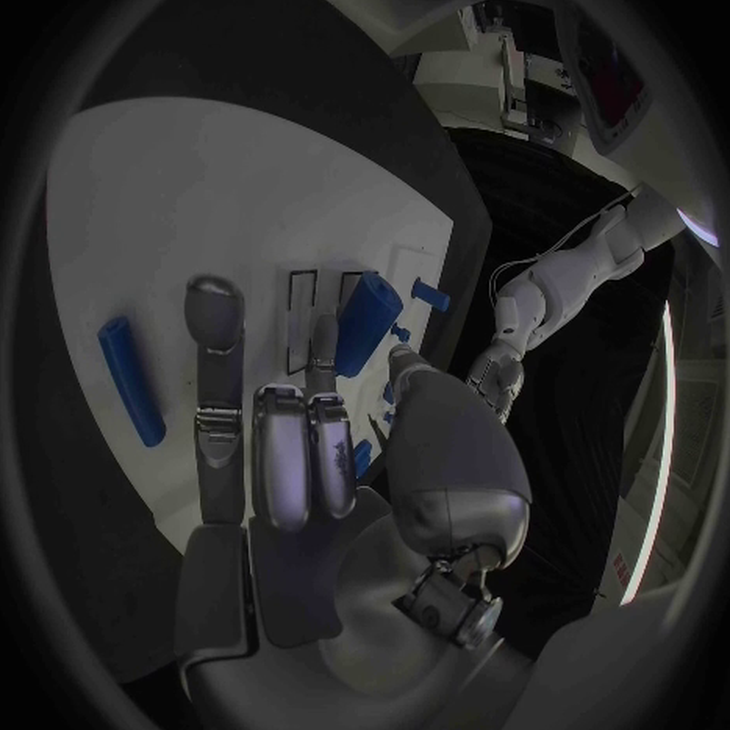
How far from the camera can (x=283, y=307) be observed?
0.408 feet

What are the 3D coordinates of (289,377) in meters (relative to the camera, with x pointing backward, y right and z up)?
(-0.150, -0.056, -0.007)

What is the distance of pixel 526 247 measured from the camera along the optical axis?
3.175 ft

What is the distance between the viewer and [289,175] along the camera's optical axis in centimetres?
9.5

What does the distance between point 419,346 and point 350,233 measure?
0.24m

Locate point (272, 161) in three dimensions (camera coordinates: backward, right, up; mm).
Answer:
(-85, -48, 86)

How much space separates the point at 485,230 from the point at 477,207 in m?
0.15

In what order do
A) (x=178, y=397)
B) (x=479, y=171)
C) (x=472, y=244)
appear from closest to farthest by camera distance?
(x=178, y=397) < (x=472, y=244) < (x=479, y=171)

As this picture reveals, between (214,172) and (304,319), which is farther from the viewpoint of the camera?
(304,319)

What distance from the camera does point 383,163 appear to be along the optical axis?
142mm

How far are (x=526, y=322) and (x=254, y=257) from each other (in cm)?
41.9

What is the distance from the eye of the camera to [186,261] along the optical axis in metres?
0.07

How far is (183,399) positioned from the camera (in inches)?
3.52

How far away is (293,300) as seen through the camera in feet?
0.39

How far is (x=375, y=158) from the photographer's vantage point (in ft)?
0.44

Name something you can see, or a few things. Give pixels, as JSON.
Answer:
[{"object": "blue bar", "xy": [128, 380]}]

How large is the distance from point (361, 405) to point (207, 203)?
0.23 metres

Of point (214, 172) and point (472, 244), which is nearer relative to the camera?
point (214, 172)
